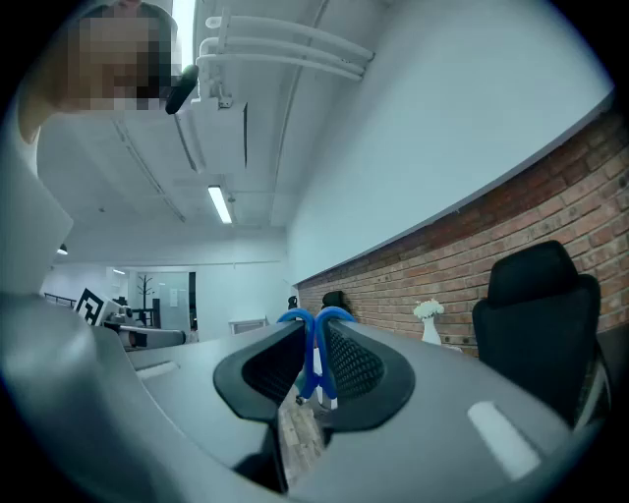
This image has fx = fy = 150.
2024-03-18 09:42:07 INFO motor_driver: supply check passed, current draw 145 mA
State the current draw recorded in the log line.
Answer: 145 mA
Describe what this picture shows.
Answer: A wide-angle view of an office shows a gripper with blue-handled scissors between its black jaws, with grey desks, a black chair and a brick wall behind.
Based on this photo, what's the distance between the point at 314,264 and the scissors @ 310,356 in centimeters? Use a full sentence.
Answer: The distance from the point at 314,264 to the scissors @ 310,356 is 203 centimeters.
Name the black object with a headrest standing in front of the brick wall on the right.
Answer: an office chair
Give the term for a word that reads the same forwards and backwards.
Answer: a palindrome
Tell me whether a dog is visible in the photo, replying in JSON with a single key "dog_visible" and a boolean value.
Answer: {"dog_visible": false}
